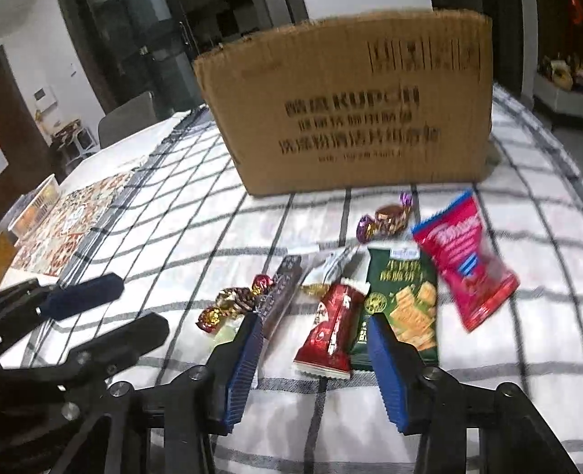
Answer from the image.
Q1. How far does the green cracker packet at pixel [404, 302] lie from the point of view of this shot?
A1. 15.5 centimetres or so.

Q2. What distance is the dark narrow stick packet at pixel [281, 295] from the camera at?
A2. About 18.0 centimetres.

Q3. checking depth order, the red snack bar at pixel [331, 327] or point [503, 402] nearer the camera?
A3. The closer one is point [503, 402].

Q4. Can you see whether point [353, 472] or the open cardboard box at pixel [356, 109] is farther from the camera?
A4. I think the open cardboard box at pixel [356, 109].

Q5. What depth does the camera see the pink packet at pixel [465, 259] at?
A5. The depth is 14.0 centimetres.

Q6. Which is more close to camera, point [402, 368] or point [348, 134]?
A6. Point [402, 368] is nearer.

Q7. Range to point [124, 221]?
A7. 36.4 centimetres.

